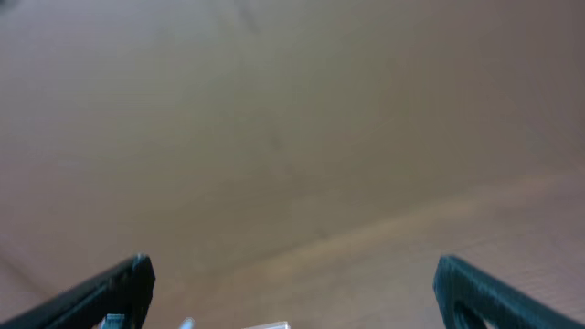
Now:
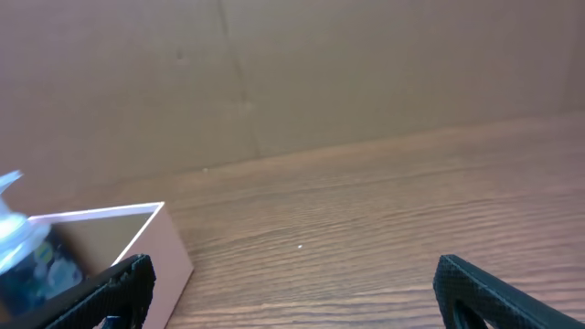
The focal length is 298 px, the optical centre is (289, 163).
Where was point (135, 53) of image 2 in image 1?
[219, 178]
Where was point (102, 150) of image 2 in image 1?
[201, 248]
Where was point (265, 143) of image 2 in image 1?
[330, 224]
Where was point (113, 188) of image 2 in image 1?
[214, 276]
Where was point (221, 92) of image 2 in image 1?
[289, 193]
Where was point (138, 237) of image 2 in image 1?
out of view
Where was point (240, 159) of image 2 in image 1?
[311, 238]
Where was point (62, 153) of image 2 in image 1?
[171, 254]
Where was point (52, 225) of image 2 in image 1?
out of view
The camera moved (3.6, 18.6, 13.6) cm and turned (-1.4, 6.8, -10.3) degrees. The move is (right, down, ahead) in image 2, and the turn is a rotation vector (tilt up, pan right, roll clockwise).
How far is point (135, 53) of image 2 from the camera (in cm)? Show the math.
Same point in image 1: (219, 178)
Lens distortion: small
Corrected for the turn = (219, 178) rotated by (1.4, -6.8, 10.3) degrees = (180, 155)
Parallax in y = 155 - 53 = 102 px
Pixels from centre = 155 - 163 = -8 px
Depth = (focal length * move down - pixels from centre * move ahead) / parallax = (298 * 18.6 - (-8) * 13.6) / 102 = (5542.8 - (-108.8)) / 102 = 5651.6 / 102 = 55.4 cm
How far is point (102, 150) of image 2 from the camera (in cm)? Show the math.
Same point in image 1: (201, 248)
Lens distortion: small
Corrected for the turn = (201, 248) rotated by (1.4, -6.8, 10.3) degrees = (148, 223)
Parallax in y = 223 - 150 = 73 px
Pixels from centre = 223 - 163 = 60 px
Depth = (focal length * move down - pixels from centre * move ahead) / parallax = (298 * 18.6 - 60 * 13.6) / 73 = (5542.8 - 816) / 73 = 4726.8 / 73 = 64.8 cm
